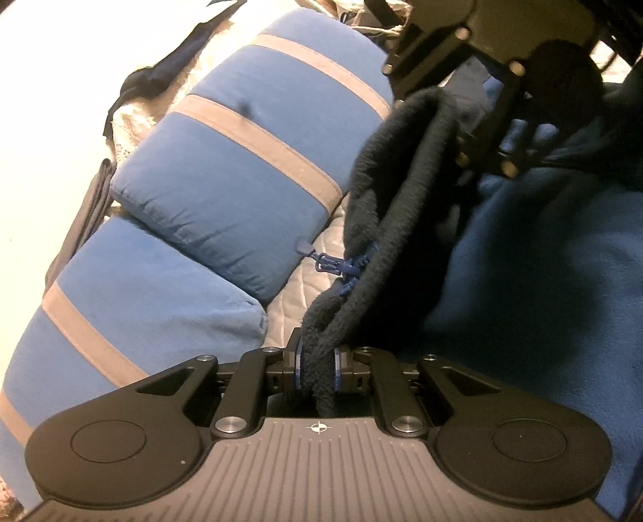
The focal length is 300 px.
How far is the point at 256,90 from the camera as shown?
0.42 meters

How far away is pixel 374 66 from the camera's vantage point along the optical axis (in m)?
0.50

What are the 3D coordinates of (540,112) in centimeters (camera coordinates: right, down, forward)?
(10.9, -7.7, 10.0)

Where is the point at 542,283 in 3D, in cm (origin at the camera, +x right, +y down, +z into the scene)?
(14.5, 1.1, 15.2)

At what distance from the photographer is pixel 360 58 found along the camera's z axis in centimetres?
48.8

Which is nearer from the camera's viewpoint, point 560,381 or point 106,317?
point 560,381

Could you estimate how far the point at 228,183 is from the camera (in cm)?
39.0

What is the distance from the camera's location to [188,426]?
0.05 m

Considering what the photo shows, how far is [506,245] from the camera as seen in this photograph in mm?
187

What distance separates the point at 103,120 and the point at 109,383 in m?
0.65

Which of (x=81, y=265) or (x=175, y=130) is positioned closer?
(x=81, y=265)

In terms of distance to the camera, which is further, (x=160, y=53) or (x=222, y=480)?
(x=160, y=53)

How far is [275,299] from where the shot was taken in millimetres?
430

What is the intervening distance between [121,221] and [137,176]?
0.249 feet

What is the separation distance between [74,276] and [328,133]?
453 mm

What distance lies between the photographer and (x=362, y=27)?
49.1 cm

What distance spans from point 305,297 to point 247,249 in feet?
0.34

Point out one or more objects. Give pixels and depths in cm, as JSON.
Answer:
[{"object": "dark garment", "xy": [160, 76], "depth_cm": 41.4}, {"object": "quilted white sheet", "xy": [305, 276], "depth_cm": 40.7}, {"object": "blue fleece jacket", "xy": [542, 301], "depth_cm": 14.6}]
